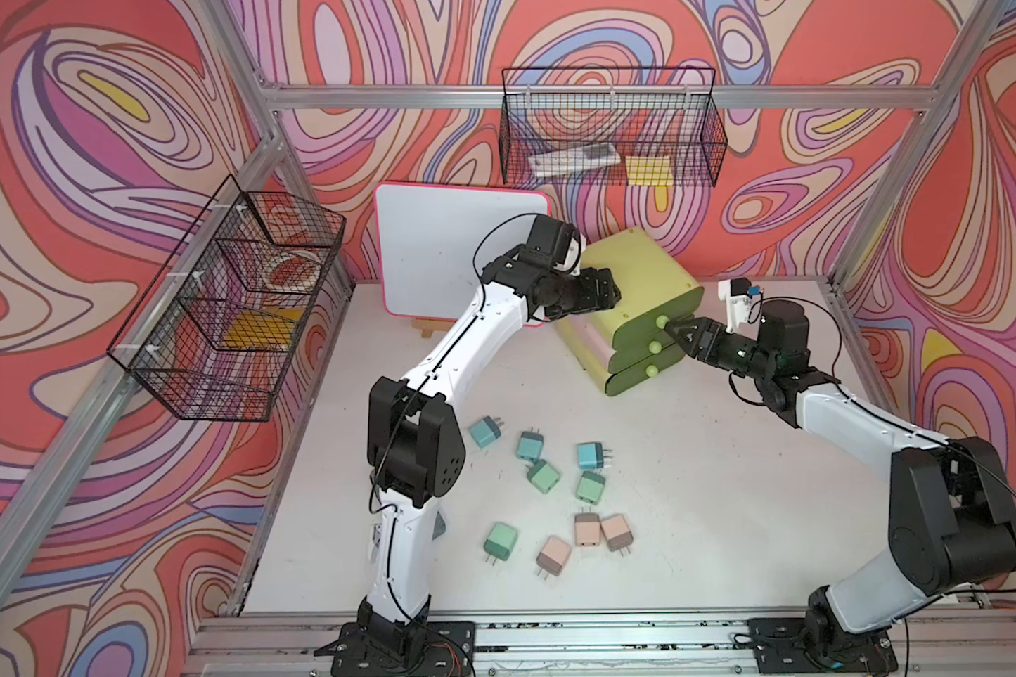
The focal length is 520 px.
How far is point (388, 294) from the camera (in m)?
1.086
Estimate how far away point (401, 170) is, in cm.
104.1
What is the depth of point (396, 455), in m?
0.559
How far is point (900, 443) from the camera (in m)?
0.508
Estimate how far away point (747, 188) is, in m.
1.085
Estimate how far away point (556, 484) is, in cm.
90.5
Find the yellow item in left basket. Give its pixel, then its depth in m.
(248, 330), 0.732 m
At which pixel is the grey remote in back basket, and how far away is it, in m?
(601, 152), 0.897 m
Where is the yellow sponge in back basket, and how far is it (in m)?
(642, 166), 0.920 m
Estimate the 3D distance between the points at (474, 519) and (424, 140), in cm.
70.7
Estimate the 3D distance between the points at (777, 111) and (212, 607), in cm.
127.0
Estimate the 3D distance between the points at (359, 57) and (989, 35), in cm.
102.3
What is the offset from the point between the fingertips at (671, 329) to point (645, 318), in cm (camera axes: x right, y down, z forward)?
-4.6, -1.9, -1.0
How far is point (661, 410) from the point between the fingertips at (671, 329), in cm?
21.1
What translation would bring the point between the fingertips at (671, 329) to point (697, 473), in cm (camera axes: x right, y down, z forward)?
5.5, 25.8, 4.2
